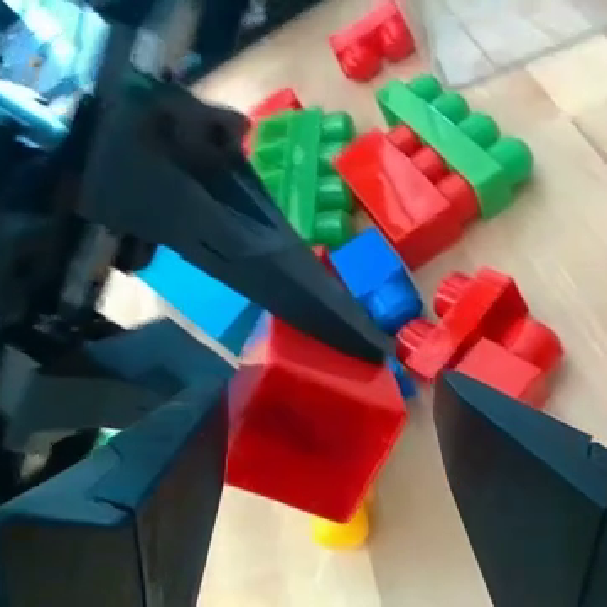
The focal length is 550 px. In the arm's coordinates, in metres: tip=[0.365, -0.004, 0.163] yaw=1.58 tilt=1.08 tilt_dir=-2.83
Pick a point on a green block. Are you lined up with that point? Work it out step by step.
Green block: at (489, 159)
Going straight down, the gripper lands at: (340, 408)
Error right in the picture ≈ 0.045 m
Error up in the picture ≈ 0.202 m
Picture right, in the arm's axes = (cos(yaw), sin(yaw)) = (cos(1.58), sin(1.58)) = (-0.009, 1.000)
Picture up, in the arm's axes = (-sin(yaw), cos(yaw)) = (-1.000, -0.009)
Move = error right × picture right + error up × picture up = 0.045 × (-0.009, 1.000) + 0.202 × (-1.000, -0.009) = (-0.202, 0.043) m
New position = tip + move = (0.365, -0.004) + (-0.202, 0.043) = (0.163, 0.039) m
Distance to move = √((-0.202)² + 0.043²) = 0.207 m
Lined up (within 0.02 m)? 0.207 ≥ 0.02, so no
